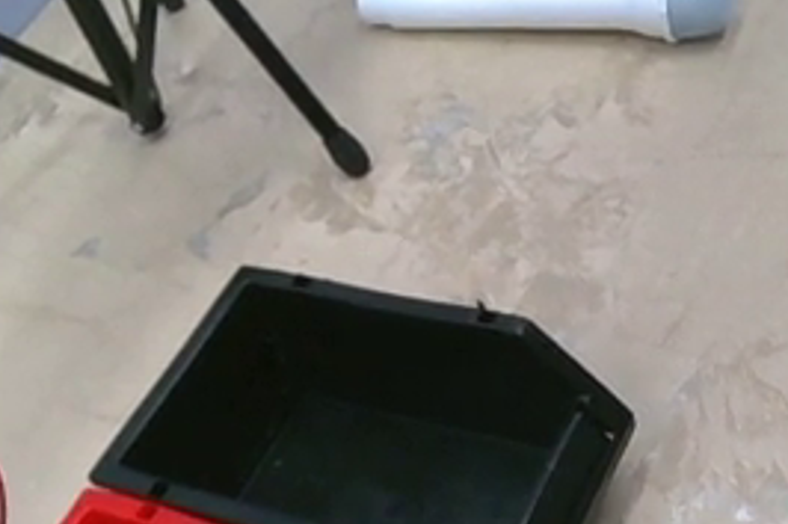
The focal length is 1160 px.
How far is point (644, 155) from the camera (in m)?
0.621
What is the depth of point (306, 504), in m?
0.519
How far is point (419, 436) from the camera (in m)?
0.531
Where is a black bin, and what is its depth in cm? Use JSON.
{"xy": [422, 439], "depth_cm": 53.1}
